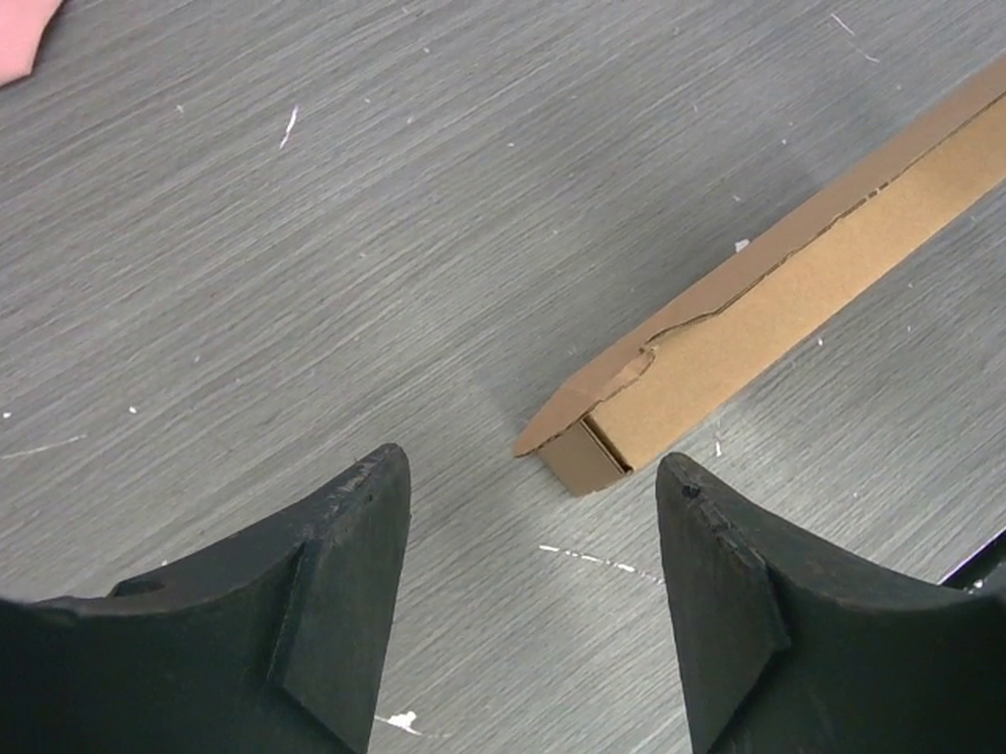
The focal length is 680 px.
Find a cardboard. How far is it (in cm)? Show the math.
Pixel: (887, 211)
Edge pixels: (791, 213), (857, 295)
Size in pixels = √((857 − 791)² + (295 − 213)²) = 105 px
True size ≈ 3.5 cm
Depth = focal length × true size ÷ size in pixels = 680 × 3.5 ÷ 105 = 22.7 cm
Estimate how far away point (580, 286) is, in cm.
34.2
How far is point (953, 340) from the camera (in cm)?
35.2
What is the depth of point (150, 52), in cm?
34.9
